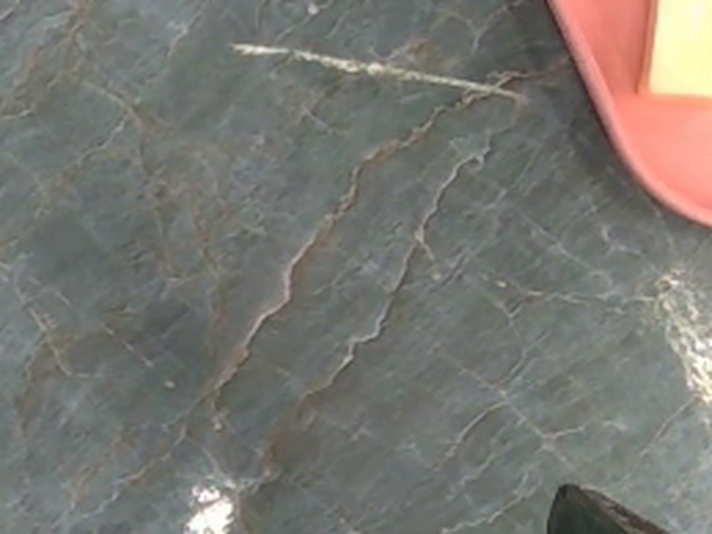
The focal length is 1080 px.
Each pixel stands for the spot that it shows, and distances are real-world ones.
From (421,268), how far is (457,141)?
0.099ft

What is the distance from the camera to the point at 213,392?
0.817ft

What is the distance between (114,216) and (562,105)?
106mm

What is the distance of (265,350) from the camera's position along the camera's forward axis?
0.250m

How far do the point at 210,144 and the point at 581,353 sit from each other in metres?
0.098

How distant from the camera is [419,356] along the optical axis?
251 millimetres

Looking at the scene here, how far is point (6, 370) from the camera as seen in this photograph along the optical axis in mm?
248

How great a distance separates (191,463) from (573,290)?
0.317ft

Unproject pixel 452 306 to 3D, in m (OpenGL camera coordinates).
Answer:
(0.022, -0.010, -0.252)

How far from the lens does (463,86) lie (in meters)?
0.256

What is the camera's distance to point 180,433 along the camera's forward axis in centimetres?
24.8

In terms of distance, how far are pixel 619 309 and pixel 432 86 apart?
6.7cm

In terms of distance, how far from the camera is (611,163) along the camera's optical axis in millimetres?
256

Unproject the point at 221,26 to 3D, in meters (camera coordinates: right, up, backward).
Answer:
(-0.032, 0.056, -0.256)

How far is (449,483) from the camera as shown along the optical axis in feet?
0.816

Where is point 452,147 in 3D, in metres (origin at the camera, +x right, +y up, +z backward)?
(0.021, 0.027, -0.255)

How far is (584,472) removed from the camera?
25.0 centimetres

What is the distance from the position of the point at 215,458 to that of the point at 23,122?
9.1cm
